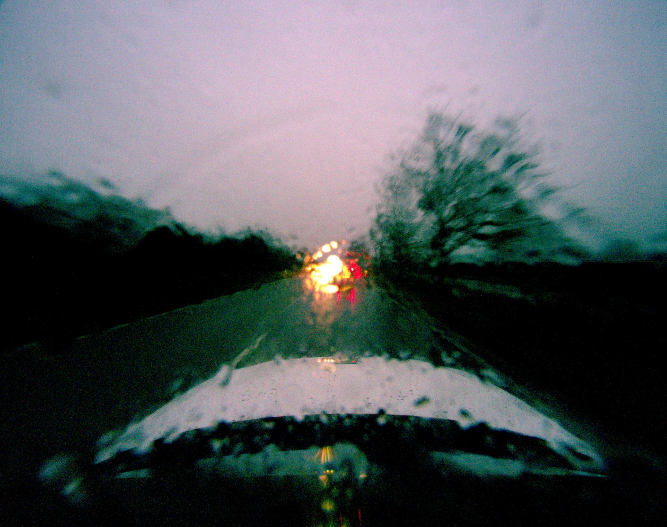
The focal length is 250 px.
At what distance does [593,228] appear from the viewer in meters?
9.35

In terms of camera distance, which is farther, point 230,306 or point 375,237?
point 375,237

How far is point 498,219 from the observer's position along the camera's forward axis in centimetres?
1132

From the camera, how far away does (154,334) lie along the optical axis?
5.61m

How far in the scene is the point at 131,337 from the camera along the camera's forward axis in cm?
528

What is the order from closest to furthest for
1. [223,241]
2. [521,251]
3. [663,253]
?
[663,253] < [521,251] < [223,241]

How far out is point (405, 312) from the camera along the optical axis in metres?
8.00

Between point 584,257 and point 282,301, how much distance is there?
9516 millimetres

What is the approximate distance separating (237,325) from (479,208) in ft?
38.2

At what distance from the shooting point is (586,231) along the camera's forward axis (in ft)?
31.4

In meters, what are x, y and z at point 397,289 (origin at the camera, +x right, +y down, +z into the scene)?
(3.35, 1.55, 14.11)

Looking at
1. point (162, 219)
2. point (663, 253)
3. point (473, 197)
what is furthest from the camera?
point (162, 219)

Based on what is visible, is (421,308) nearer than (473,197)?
Yes

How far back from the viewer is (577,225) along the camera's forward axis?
9600mm

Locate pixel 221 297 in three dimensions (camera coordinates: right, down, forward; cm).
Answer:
(-546, 162, 1170)

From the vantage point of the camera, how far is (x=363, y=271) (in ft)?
95.8

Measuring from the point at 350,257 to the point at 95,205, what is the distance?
142ft

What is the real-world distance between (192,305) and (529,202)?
15.3 metres

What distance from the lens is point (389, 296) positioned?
37.0 ft

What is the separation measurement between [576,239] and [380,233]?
2988 cm

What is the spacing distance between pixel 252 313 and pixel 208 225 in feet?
50.1

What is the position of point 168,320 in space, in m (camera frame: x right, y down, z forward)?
(-4.73, 1.61, 6.97)

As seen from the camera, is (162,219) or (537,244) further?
(162,219)
